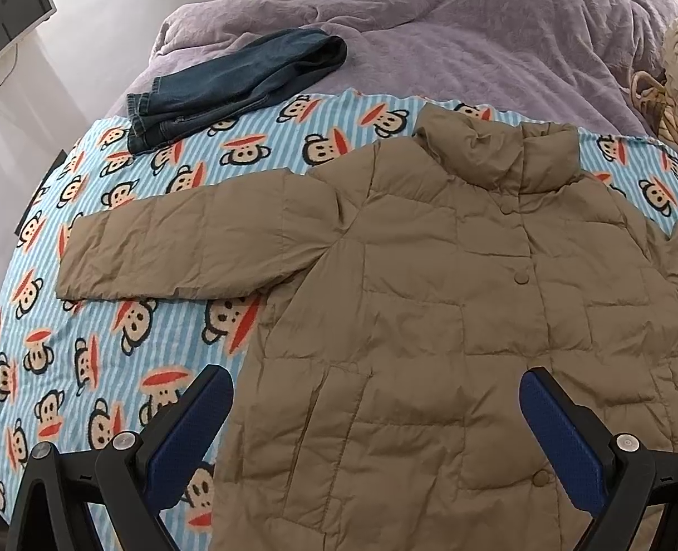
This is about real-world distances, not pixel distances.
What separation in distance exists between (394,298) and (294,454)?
0.172m

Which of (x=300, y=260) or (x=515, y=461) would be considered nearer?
(x=515, y=461)

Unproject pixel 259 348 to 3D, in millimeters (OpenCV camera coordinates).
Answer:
(-78, 71, 324)

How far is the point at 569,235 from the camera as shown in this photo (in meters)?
0.352

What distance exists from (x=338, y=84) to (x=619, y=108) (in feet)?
1.873

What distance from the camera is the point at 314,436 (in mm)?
268

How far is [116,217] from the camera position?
0.426 meters

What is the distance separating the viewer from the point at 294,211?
375 millimetres

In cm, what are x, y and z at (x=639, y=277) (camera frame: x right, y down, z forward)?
(36.1, 0.5, 29.7)

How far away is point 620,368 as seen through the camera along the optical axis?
0.248 metres

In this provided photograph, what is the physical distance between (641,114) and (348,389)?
0.781 m

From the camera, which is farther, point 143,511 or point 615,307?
point 615,307

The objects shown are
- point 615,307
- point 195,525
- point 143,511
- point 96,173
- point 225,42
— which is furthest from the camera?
point 225,42

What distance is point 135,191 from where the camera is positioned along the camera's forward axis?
47.3cm

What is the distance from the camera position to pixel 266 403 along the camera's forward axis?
28.2 centimetres

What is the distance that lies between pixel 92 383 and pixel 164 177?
323 mm

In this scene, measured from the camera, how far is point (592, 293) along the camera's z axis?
0.303 metres
